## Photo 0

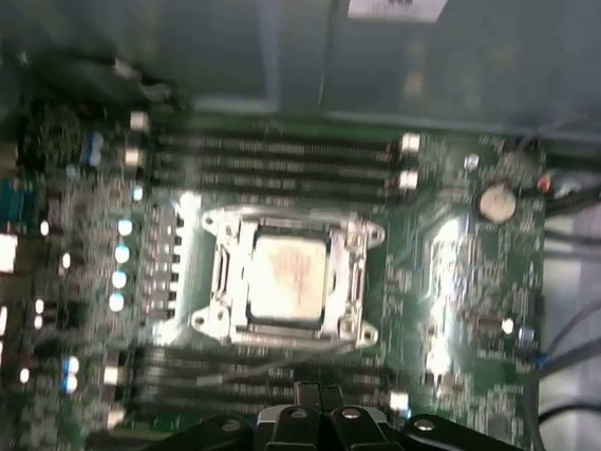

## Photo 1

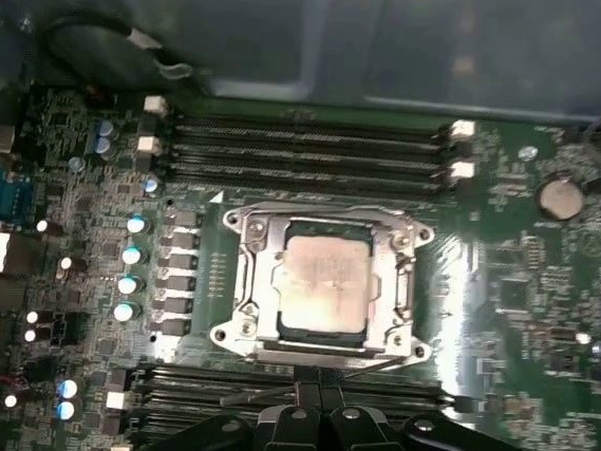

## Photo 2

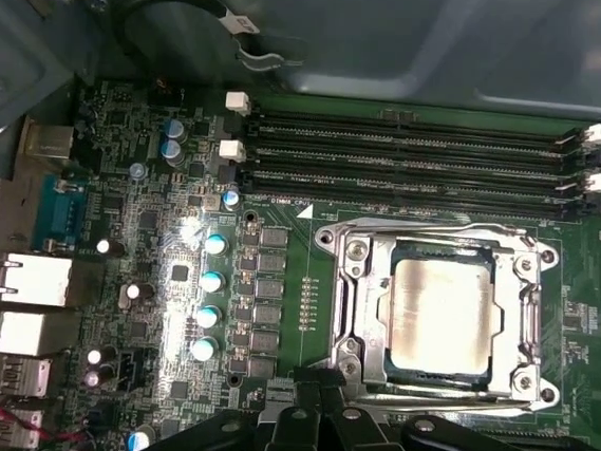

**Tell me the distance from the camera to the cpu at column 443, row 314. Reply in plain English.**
It's about 16.8 cm away.

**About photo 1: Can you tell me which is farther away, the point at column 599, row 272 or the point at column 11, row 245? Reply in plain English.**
My answer is the point at column 599, row 272.

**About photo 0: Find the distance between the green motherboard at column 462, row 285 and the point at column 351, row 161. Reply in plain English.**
Just about 9.6 cm.

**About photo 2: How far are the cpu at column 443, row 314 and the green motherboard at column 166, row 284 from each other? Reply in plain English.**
Estimated: 11.4 cm.

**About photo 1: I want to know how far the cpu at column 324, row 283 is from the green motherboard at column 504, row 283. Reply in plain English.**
Just about 9.1 cm.

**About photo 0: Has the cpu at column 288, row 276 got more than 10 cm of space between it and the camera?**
yes

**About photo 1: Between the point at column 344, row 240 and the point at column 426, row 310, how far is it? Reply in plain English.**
About 5.3 cm.

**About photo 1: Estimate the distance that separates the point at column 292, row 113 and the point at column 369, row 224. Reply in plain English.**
Approximately 7.0 cm.

